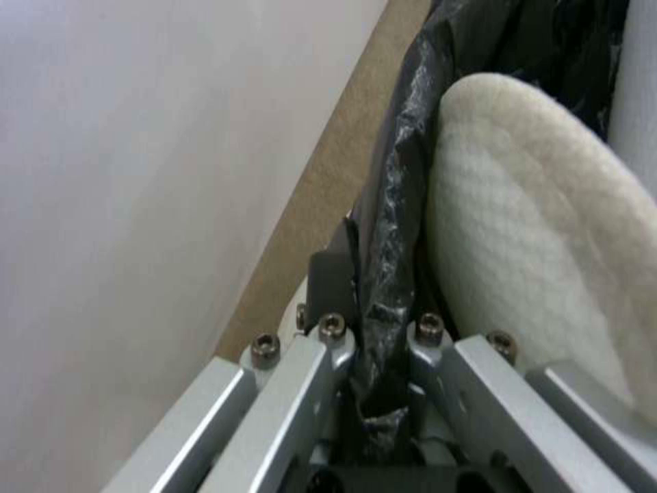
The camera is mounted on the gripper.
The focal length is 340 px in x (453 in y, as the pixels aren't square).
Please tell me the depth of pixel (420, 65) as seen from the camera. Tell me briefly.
Approximately 132mm.
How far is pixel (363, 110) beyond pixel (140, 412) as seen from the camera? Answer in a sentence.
My estimate is 304mm.
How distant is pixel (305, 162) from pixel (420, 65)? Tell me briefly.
Close to 476mm.
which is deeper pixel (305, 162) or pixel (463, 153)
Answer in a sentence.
I think pixel (305, 162).
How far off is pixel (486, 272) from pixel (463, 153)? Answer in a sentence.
It's about 33mm.
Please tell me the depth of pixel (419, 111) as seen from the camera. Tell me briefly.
127mm, roughly.
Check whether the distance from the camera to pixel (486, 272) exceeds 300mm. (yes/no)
no
